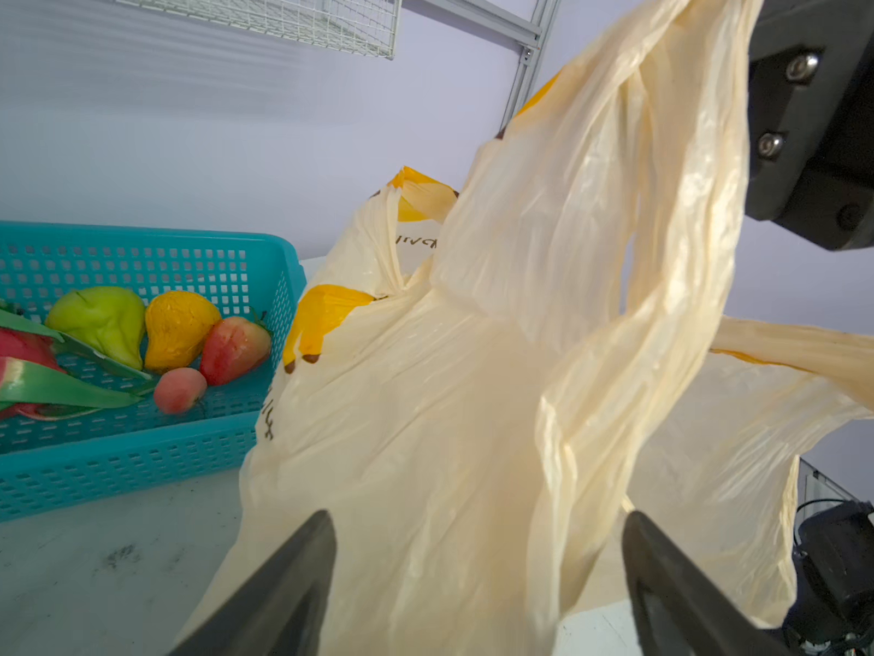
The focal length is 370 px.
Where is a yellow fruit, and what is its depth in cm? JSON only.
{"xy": [181, 312], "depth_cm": 38.2}
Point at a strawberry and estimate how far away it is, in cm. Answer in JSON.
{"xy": [235, 351], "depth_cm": 39.1}
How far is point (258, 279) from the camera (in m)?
0.454
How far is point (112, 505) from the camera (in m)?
0.298
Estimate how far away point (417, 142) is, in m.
0.673
